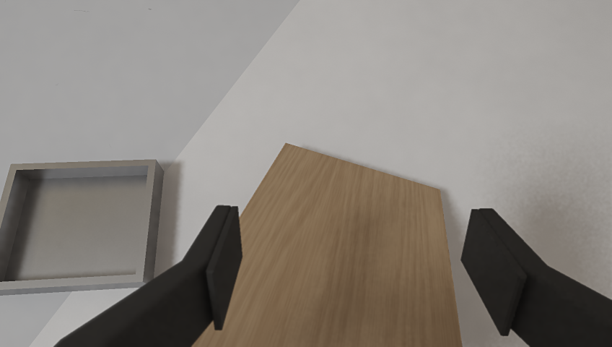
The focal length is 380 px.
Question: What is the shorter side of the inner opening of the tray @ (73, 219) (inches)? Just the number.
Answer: 2.4

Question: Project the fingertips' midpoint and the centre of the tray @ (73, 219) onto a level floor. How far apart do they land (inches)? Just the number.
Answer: 5.4

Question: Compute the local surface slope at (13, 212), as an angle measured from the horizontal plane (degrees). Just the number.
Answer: 90

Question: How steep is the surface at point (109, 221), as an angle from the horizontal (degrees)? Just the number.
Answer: 0

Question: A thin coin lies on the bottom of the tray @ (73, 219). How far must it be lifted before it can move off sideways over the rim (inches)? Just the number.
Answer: 0.5

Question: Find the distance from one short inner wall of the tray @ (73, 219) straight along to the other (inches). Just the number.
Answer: 2.8

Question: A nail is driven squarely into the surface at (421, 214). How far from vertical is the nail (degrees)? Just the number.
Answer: 33

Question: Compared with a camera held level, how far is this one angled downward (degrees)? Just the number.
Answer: 65

